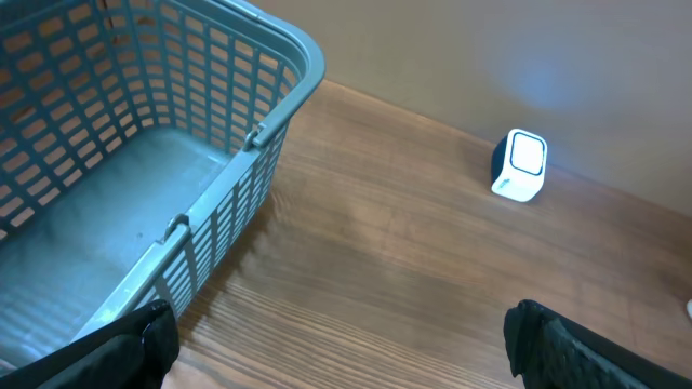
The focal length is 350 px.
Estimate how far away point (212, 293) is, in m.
0.49
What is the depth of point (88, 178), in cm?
52.4
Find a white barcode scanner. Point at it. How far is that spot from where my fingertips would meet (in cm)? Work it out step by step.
Where the fingertips would meet: at (344, 319), depth ≈ 9.5 cm
White barcode scanner: at (520, 152), depth ≈ 70.2 cm
Forward = object depth − fingertip depth = 70.2 − 9.5 = 60.7 cm
Right of the fingertips ≈ 34.8 cm
Down from the fingertips ≈ -11.9 cm
Straight-line distance = √(forward² + right² + down²) = √(60.7² + 34.8² + (-11.9)²) = 71.0 cm
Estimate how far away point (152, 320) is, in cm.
8.5
